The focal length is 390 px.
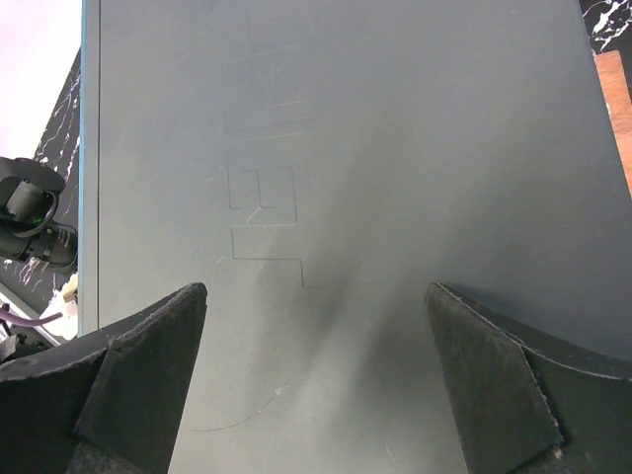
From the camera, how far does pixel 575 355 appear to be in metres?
0.079

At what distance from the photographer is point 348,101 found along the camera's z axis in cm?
18.0

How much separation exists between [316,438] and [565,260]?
0.399 feet

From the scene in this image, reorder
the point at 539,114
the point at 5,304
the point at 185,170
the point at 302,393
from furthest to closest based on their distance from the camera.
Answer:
the point at 5,304
the point at 185,170
the point at 302,393
the point at 539,114

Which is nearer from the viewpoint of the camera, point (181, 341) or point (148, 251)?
point (181, 341)

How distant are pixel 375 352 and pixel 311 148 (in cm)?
9.7

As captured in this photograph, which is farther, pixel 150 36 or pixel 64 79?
pixel 64 79

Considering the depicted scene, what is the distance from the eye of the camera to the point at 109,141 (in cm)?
25.2

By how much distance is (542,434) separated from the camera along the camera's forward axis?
2.92 inches

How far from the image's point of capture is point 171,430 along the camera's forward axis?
0.116 metres

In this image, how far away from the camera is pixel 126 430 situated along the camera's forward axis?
88 mm

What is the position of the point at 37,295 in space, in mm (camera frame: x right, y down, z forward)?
(-533, 103, 720)

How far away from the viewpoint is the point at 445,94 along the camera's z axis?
0.526 ft

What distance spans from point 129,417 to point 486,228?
13.1 centimetres

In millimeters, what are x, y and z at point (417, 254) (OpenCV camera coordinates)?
(39, 5, 157)

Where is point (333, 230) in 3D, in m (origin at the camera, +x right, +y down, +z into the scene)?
(0.006, -0.005, 0.175)

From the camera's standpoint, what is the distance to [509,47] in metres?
0.152

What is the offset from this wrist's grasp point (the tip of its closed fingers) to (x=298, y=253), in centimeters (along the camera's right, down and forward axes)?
(-0.8, -1.4, 3.1)

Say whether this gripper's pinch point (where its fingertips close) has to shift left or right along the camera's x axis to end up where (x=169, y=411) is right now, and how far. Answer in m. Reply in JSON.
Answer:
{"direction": "left", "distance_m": 0.043}

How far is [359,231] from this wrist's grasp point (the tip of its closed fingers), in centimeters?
3.6

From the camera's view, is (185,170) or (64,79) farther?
(64,79)

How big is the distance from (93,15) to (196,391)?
27.5 centimetres

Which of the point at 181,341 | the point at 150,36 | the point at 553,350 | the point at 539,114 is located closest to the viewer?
the point at 553,350

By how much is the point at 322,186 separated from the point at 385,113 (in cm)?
4.3

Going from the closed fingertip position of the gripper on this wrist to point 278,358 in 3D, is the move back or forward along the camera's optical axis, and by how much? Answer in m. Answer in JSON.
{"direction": "forward", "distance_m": 0.029}

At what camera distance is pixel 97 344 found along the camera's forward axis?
88 millimetres

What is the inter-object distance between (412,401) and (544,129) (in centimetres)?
11.5
